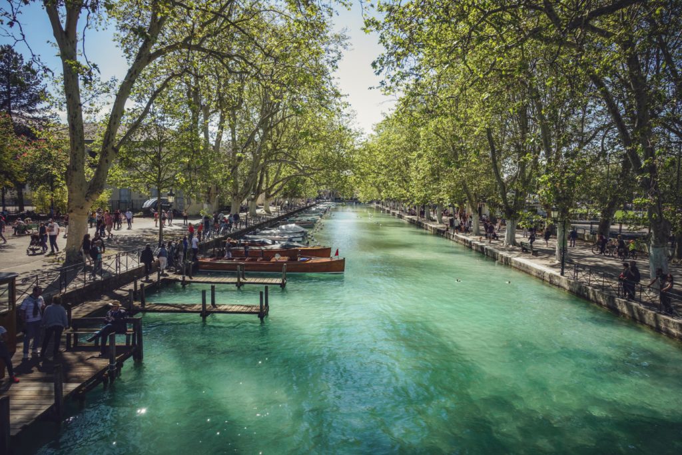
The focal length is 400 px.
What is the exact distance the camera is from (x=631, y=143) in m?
14.7

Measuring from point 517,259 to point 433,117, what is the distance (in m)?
12.6

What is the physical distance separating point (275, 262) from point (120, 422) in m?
15.0

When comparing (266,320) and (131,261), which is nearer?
(266,320)

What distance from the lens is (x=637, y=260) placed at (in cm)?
2470

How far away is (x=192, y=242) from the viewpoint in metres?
23.7

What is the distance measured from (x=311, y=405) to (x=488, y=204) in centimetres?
3517

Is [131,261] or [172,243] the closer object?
[131,261]

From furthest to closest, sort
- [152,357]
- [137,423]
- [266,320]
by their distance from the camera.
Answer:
[266,320]
[152,357]
[137,423]

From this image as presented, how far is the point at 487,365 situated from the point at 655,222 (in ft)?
30.2

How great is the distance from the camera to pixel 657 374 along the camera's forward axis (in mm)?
11125

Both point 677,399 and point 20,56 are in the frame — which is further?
point 20,56

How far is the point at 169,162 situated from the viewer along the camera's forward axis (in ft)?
77.4

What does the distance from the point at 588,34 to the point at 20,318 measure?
72.5ft

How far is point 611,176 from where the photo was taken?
19.6m

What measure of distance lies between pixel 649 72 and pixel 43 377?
83.3 feet

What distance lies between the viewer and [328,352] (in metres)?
12.6

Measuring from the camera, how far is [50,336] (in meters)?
9.98

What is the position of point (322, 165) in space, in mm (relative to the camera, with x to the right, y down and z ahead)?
(-1928, -6293, 40969)

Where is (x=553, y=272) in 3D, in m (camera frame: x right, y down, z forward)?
(11.27, 2.37, 21.42)

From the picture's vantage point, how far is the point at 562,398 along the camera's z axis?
990cm

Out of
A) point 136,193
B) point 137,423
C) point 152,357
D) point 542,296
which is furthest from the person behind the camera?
point 136,193

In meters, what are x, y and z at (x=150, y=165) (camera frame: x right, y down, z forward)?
(-11.23, -3.66, 23.81)
